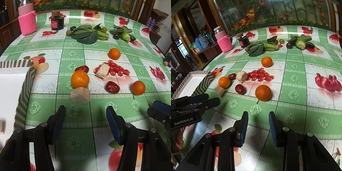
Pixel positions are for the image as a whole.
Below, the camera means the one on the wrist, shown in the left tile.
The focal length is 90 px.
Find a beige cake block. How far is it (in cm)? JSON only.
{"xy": [79, 95], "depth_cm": 13.1}
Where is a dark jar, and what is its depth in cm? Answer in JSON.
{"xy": [57, 23], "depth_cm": 28.4}
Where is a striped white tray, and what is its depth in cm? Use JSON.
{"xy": [25, 84], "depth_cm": 12.6}
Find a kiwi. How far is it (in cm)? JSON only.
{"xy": [69, 32], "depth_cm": 27.1}
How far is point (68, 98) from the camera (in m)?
0.153
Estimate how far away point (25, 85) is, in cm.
12.3
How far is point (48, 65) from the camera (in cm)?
19.0
